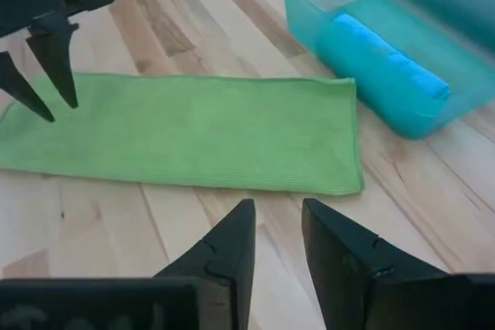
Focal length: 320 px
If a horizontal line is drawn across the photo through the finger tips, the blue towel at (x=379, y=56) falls above it.
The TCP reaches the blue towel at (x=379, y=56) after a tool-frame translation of 12.7 centimeters right, 3.7 centimeters up and 25.5 centimeters forward.
